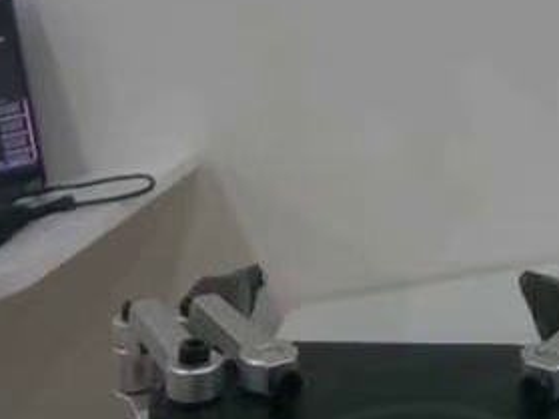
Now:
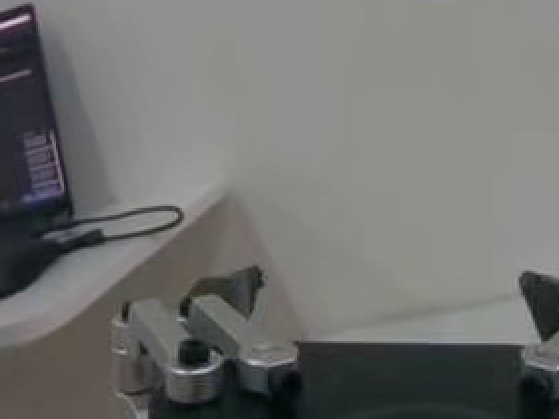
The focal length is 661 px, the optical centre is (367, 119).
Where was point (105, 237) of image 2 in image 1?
[75, 203]
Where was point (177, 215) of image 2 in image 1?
[148, 183]
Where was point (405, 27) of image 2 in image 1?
[380, 3]
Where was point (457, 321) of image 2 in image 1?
[423, 294]
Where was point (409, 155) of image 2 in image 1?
[381, 130]
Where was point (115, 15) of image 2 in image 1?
out of view
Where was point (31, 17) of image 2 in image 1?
out of view
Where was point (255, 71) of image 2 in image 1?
[230, 43]
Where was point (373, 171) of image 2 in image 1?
[345, 145]
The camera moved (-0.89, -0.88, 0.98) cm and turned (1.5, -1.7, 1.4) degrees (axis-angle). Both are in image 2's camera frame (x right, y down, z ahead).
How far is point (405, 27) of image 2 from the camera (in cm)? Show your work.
Match in image 1: (380, 3)
Lens distortion: small
Without the rotation = (380, 3) rotated by (-1.5, 1.7, -1.4) degrees = (397, 20)
Shift in x = 397 − 405 = -8 px, too small to triangulate
Estimated depth ≈ 71.0 cm
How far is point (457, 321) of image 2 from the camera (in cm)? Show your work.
Match in image 1: (423, 294)
Lens distortion: small
Without the rotation = (423, 294) rotated by (-1.5, 1.7, -1.4) degrees = (448, 312)
Shift in x = 448 − 457 = -9 px, too small to triangulate
Estimated depth ≈ 70.7 cm
